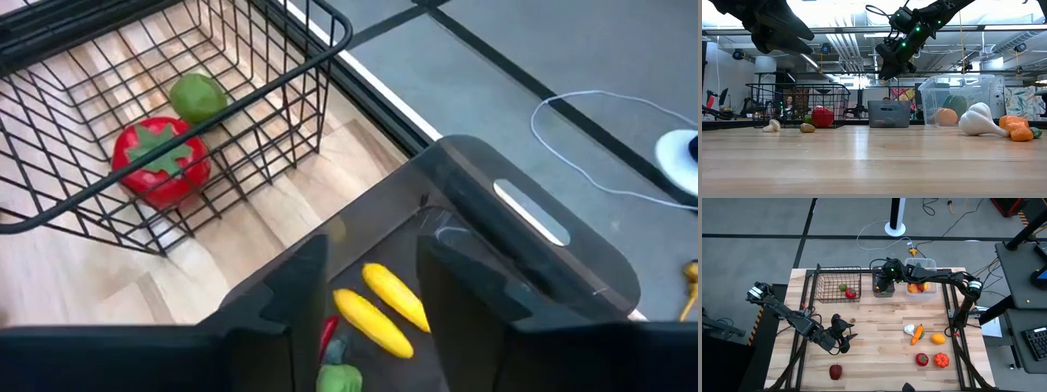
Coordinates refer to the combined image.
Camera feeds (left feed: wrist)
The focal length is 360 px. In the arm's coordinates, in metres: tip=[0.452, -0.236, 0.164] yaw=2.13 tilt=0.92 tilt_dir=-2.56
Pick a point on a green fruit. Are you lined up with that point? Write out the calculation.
Green fruit: pixel (197, 97)
Spot straight below the gripper: (372, 340)
Gap right in the image ≈ -0.145 m
Gap up in the image ≈ 0.191 m
Image right, in the arm's axes = (cos(yaw), sin(yaw)) = (cos(2.13), sin(2.13)) = (-0.531, 0.848)
Image up, in the arm's axes = (-sin(yaw), cos(yaw)) = (-0.848, -0.531)
Move = gap right · image right + gap up · image up = -0.145 · (-0.531, 0.848) + 0.191 · (-0.848, -0.531) = (-0.085, -0.224) m
Goal = tip + move = (0.452, -0.236) + (-0.085, -0.224) = (0.367, -0.460) m
Length of the move = √((-0.085)² + (-0.224)²) = 0.240 m
Lined up (within 0.02 m)? 0.240 ≥ 0.02, so no
